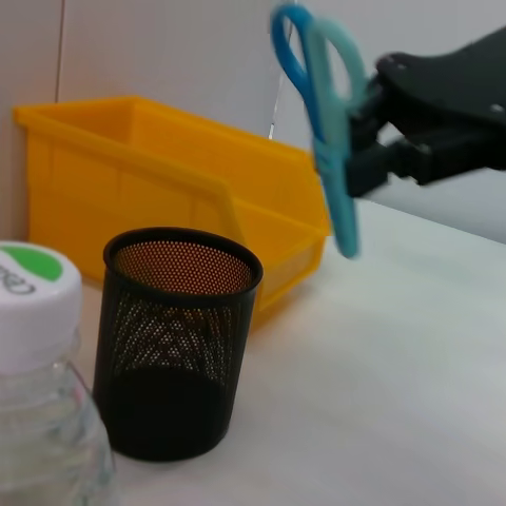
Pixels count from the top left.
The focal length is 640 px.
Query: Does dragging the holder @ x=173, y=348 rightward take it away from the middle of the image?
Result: No.
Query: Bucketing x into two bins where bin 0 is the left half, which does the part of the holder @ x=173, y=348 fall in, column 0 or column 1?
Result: Column 0.
